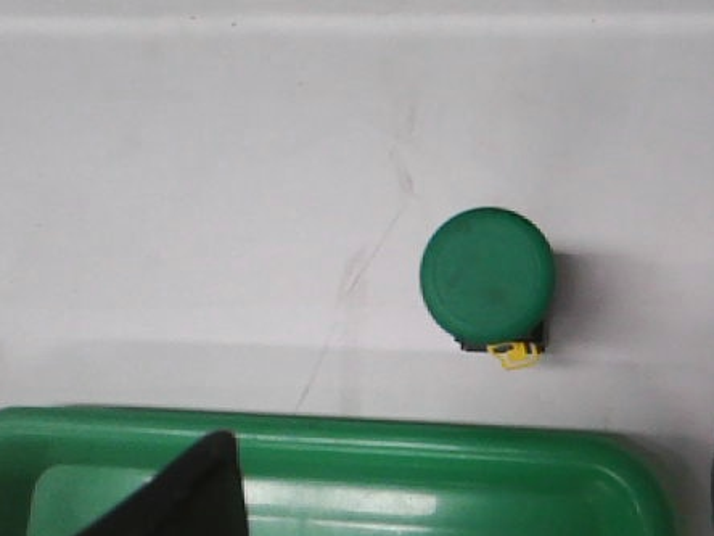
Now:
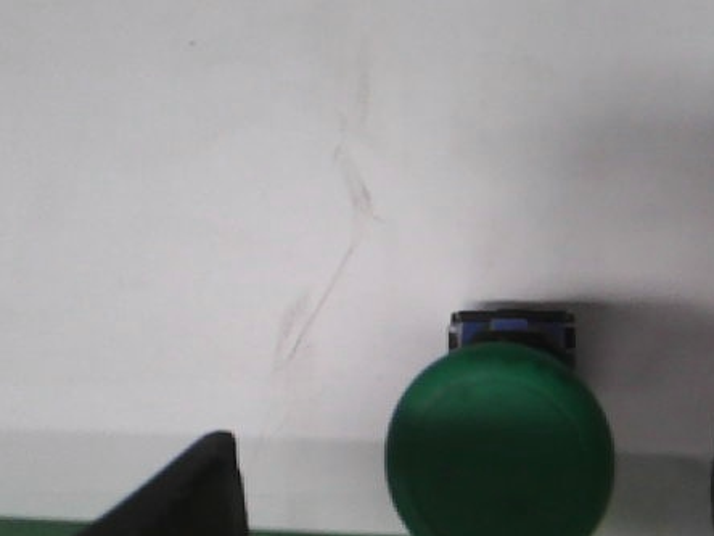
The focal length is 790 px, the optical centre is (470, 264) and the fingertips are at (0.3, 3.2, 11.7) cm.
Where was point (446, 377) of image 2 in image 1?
[455, 224]
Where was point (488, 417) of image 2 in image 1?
[480, 245]
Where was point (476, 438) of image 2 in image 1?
[473, 258]
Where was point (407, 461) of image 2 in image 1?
[431, 275]
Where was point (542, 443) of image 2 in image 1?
[512, 258]
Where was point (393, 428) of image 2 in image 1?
[423, 257]
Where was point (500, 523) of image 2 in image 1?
[487, 307]
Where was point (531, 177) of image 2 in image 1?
[521, 168]
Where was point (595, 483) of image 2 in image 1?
[544, 285]
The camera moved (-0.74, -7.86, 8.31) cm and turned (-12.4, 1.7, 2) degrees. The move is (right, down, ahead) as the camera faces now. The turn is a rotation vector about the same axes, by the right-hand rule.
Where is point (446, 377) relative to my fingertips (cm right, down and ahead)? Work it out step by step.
Same point in image 1: (455, 224)
Lens distortion: small
Without the rotation = (455, 224) rotated by (12.4, -1.7, -2) degrees = (426, 49)
Disparity in y = 49 - 377 = -328 px
Pixels from centre = 49 - 264 = -215 px
Depth = (focal length * move down - pixels from centre * move ahead) / disparity = (790 * (-7.86) - (-215) * 8.31) / (-328) = (-6209.4 - (-1786.65)) / (-328) = -4422.75 / (-328) = 13.5 cm
Right of the camera = (x - centre x) * depth / focal length = (446 - 470) * 13.5 / 790 = -0.4 cm
Down from the camera = (y - centre y) * depth / focal length = (377 - 264) * 13.5 / 790 = 1.9 cm
From the fingertips = (right, down, depth) - fingertips = (-0.4, 1.9, 13.5) - (0.3, 3.2, 11.7) = (-0.7, -1.3, 1.8) cm
Would the fingertips close on that exact spot? no
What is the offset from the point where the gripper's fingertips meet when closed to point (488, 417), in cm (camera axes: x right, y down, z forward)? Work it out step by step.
Same point in image 1: (480, 245)
Lens distortion: small
Without the rotation = (480, 245) rotated by (12.4, -1.7, -2) degrees = (453, 70)
Disparity in y = 70 - 417 = -347 px
Pixels from centre = 70 - 264 = -194 px
Depth = (focal length * move down - pixels from centre * move ahead) / disparity = (790 * (-7.86) - (-194) * 8.31) / (-347) = (-6209.4 - (-1612.14)) / (-347) = -4597.26 / (-347) = 13.2 cm
Right of the camera = (x - centre x) * depth / focal length = (488 - 470) * 13.2 / 790 = 0.3 cm
Down from the camera = (y - centre y) * depth / focal length = (417 - 264) * 13.2 / 790 = 2.6 cm
From the fingertips = (right, down, depth) - fingertips = (0.3, 2.6, 13.2) - (0.3, 3.2, 11.7) = (0.0, -0.6, 1.5) cm
Would the fingertips close on that exact spot? no
